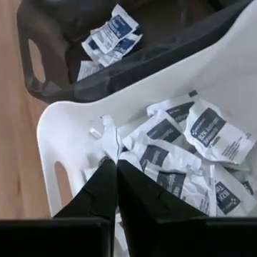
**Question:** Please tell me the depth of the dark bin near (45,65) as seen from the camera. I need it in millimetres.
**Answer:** Roughly 230 mm.

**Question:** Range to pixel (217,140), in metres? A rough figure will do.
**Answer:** Roughly 0.19 m.

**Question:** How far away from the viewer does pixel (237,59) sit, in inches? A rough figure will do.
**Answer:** Roughly 8 in.

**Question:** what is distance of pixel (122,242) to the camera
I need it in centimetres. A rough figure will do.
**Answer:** Roughly 18 cm.

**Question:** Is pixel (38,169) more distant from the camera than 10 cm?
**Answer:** Yes.

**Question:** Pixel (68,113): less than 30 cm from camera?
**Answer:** Yes.

